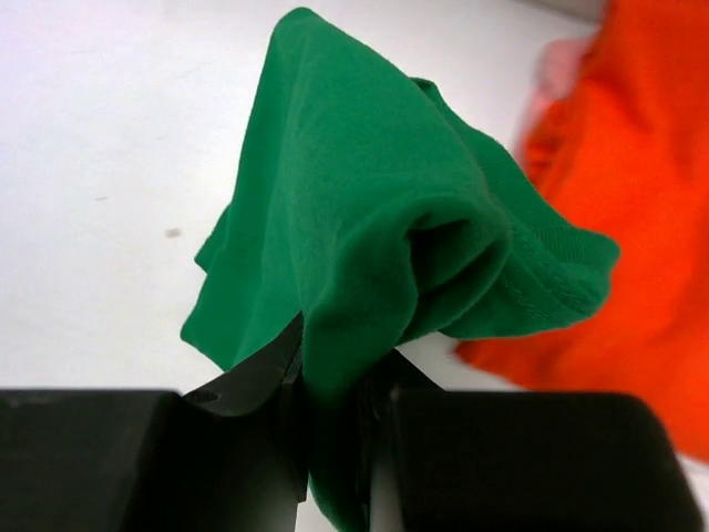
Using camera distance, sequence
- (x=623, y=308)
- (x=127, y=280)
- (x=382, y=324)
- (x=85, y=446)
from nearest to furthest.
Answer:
(x=85, y=446), (x=382, y=324), (x=623, y=308), (x=127, y=280)

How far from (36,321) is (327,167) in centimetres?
29.6

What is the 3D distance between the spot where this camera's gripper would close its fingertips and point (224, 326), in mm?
115

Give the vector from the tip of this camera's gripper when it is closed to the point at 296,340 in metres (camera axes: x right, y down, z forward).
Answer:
(-0.008, 0.001, -0.041)

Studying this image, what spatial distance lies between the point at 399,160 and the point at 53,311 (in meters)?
0.301

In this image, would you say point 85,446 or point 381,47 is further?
point 381,47

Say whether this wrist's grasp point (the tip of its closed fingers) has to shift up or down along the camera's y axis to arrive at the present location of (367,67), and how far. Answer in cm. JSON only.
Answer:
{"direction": "up", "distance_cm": 6.9}

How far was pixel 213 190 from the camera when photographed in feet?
0.946

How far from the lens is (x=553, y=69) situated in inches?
11.29

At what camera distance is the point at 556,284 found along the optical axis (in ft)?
0.326

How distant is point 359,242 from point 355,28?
0.904 ft

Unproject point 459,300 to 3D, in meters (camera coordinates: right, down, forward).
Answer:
(0.023, 0.006, 0.094)

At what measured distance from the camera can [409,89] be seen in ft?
0.339

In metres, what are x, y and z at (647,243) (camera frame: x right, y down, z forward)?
(0.166, -0.017, 0.243)

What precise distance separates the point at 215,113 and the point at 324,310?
9.94 inches

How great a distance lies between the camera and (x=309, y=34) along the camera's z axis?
129 mm

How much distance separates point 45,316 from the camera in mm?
293

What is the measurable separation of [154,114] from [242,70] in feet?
0.219

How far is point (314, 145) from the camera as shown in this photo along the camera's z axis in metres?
0.102

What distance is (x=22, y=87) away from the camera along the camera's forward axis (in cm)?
29.7

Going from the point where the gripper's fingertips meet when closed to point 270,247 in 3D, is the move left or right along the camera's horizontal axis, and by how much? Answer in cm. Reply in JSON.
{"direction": "left", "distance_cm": 2.8}

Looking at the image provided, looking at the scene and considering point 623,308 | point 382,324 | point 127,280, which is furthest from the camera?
point 127,280

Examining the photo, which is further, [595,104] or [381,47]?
[381,47]

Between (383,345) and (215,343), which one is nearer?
(383,345)

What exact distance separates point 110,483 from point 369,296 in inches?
2.17

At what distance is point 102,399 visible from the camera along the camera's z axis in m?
0.034

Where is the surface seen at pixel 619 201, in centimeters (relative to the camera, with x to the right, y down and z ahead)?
(15.0, -4.0, 24.3)
